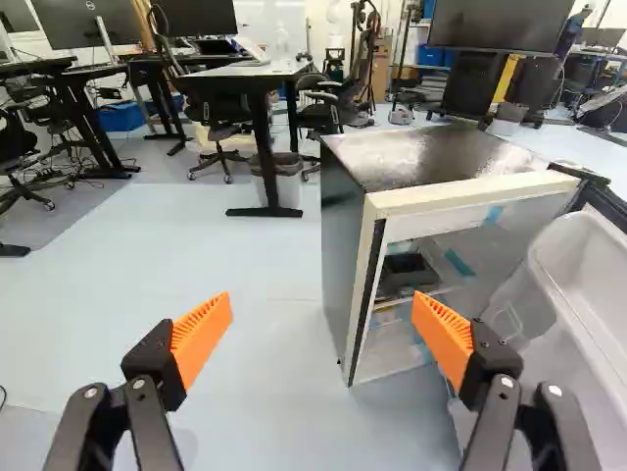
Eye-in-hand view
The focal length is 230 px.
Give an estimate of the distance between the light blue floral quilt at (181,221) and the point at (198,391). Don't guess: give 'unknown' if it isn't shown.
unknown
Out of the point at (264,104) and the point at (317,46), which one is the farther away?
The point at (317,46).
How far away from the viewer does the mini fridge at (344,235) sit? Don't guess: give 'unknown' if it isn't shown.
0.6 metres.
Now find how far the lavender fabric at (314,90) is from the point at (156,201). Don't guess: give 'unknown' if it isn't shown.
unknown
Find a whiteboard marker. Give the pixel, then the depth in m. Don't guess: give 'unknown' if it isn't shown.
unknown
